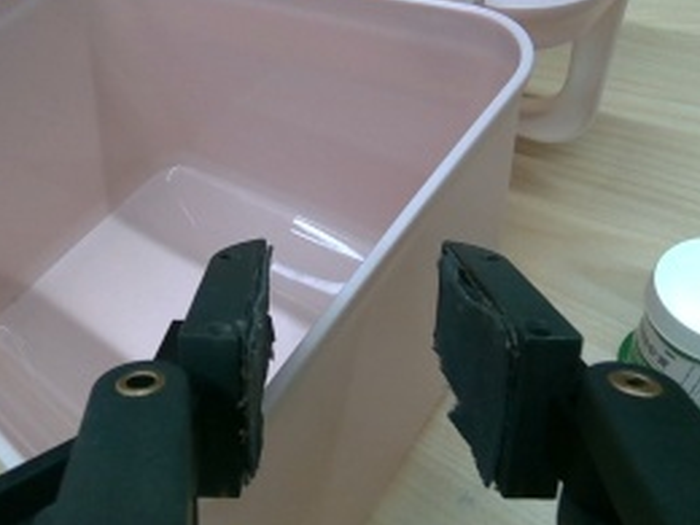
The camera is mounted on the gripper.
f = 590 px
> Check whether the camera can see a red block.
No.
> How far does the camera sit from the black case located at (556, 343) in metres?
Not in this picture.
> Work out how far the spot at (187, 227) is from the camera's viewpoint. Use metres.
0.300
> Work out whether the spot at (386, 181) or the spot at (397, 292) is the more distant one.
spot at (386, 181)
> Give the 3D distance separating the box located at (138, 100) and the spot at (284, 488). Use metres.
0.242
